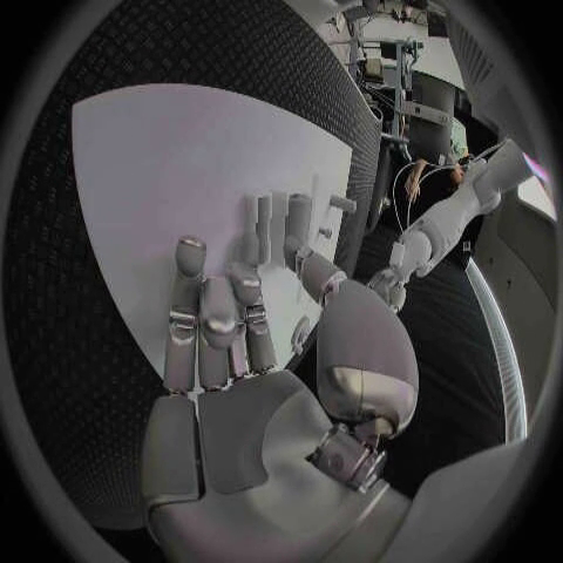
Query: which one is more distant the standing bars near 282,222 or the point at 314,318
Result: The point at 314,318
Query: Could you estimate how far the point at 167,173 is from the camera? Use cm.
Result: 7.1 centimeters
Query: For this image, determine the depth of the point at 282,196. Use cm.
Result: 14.4 centimeters
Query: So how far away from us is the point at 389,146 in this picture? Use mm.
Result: 927 millimeters
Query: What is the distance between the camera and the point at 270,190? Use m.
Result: 0.139 meters
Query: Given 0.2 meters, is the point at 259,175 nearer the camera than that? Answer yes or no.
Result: Yes
